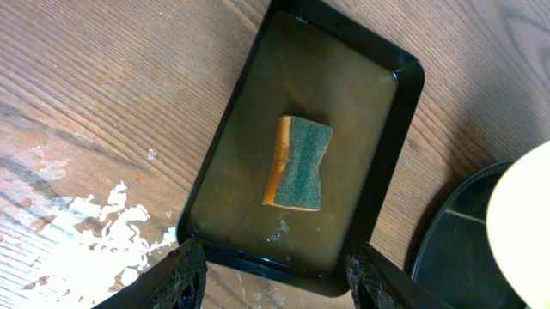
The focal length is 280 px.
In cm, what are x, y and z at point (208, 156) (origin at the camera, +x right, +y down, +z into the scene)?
(-6.7, 0.2, 27.1)

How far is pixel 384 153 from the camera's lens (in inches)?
12.47

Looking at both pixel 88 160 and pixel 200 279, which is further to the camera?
pixel 88 160

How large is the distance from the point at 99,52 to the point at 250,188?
0.632 feet

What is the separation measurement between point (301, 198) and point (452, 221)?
227mm

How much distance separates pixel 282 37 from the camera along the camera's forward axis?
30.0 cm

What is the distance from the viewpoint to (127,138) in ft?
0.866

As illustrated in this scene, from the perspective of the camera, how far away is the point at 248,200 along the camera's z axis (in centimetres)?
29.2

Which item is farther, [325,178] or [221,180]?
[325,178]

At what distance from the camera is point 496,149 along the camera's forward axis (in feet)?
1.277

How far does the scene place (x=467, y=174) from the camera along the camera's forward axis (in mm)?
376

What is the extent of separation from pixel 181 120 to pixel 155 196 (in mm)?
79

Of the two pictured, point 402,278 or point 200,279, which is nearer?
point 402,278

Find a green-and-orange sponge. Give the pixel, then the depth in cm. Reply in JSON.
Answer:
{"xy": [298, 163], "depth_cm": 27.7}

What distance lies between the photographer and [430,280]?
35.5 cm

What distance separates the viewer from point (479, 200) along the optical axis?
1.233 feet

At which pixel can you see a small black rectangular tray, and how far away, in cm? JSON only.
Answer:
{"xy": [404, 94], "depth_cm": 32.1}

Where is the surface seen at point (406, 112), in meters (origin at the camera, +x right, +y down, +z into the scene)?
(0.144, -0.047, 0.310)
